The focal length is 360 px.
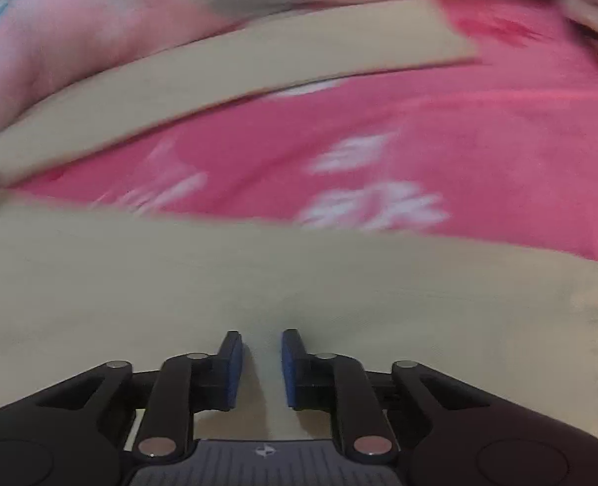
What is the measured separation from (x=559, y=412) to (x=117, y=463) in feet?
0.601

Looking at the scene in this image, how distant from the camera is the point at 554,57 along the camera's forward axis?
0.294 metres

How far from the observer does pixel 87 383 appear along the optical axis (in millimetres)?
71

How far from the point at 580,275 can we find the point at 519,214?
0.173 ft

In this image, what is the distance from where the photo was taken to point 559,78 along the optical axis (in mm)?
266

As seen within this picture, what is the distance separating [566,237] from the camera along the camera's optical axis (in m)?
0.180

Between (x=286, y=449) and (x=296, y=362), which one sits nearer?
(x=286, y=449)

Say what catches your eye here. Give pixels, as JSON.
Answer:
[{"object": "trousers", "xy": [219, 288]}]

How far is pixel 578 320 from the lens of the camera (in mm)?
154

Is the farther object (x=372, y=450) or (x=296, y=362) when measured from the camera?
(x=296, y=362)

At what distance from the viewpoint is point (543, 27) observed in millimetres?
335

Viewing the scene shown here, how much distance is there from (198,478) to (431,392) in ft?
0.187

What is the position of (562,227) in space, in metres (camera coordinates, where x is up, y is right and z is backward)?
(0.011, 0.161, -0.184)

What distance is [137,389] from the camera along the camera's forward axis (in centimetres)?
7.8

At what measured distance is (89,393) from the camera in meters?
0.069

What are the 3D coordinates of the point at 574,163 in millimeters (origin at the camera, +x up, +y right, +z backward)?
(58, 201, -209)
